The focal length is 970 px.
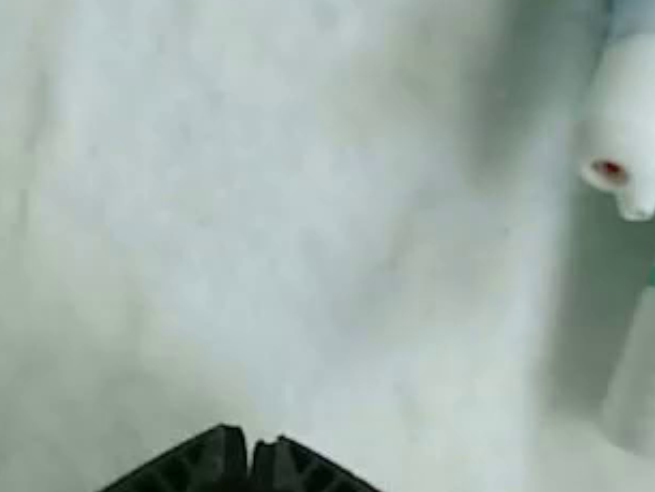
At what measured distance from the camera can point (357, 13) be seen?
161mm

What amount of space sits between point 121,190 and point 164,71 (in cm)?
2.0

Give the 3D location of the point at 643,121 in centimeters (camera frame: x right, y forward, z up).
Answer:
(4.2, 13.3, 1.7)

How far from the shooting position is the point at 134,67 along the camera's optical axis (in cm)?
15.6

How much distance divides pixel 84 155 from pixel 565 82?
0.079 m

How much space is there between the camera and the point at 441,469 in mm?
150

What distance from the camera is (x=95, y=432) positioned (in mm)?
146

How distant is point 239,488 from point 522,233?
0.060m

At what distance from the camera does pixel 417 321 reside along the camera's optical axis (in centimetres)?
15.3

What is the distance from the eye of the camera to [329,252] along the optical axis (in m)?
0.154

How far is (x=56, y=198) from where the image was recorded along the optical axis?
151 millimetres

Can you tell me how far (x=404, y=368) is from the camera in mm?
152

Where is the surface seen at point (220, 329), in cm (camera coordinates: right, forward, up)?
(-1.7, 15.0, -1.3)

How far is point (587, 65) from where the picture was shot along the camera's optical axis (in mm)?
164

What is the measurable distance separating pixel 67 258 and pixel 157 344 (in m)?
0.019

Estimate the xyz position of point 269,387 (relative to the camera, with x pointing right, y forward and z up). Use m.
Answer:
(-0.009, 0.149, -0.022)

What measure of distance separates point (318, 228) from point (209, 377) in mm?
29
